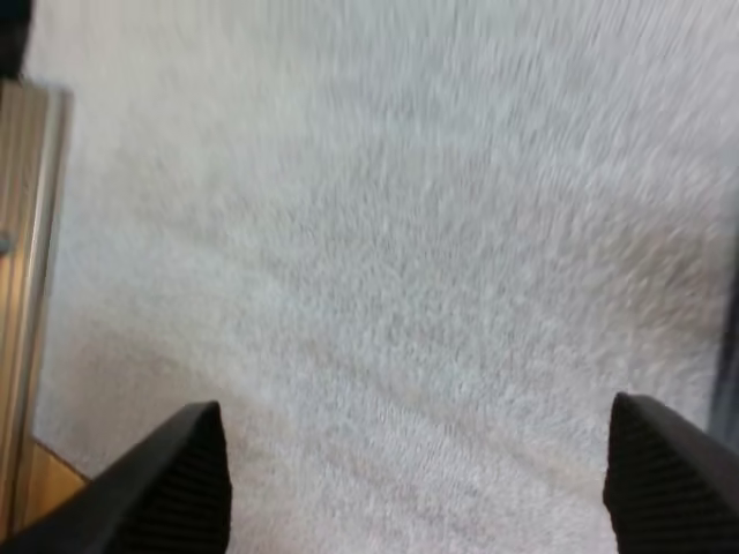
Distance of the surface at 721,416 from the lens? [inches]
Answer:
9.3
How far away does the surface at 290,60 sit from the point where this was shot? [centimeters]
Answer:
34.1
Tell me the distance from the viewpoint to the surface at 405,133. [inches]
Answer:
11.9
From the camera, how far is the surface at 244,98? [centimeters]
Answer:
35.8
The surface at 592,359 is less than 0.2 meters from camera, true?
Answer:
No.
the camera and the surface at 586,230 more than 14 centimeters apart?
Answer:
Yes.
